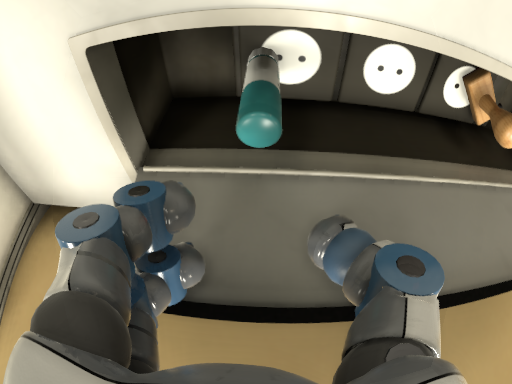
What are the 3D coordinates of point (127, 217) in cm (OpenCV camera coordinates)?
(-4.2, 0.8, 7.7)

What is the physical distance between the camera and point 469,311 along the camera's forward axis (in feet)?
0.563

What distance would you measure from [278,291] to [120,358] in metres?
0.111

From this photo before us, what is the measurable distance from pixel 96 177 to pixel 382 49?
26.2cm

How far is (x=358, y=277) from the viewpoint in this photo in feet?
0.260

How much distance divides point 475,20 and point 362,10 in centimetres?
6.4

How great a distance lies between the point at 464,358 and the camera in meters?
0.145

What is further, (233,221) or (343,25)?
(233,221)

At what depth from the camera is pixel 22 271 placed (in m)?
0.198

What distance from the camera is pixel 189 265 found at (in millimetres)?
108

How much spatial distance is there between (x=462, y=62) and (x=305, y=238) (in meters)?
0.219

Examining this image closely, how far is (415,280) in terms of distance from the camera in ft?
0.217

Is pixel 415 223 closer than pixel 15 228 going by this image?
Yes

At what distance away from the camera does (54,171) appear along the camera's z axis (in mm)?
186

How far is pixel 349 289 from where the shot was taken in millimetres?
82

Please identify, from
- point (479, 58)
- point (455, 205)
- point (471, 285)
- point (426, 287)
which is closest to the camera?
point (426, 287)

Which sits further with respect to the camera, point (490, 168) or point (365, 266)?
point (490, 168)

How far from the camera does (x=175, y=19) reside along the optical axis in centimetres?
9.4

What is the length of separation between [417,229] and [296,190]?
0.091m

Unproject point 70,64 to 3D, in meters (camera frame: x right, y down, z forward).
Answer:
(-0.106, -0.073, 0.108)

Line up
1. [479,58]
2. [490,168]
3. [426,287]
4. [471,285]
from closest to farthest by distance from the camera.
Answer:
[426,287], [479,58], [471,285], [490,168]

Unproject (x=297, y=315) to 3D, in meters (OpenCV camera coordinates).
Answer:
(0.023, 0.068, 0.131)

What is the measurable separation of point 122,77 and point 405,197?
215mm
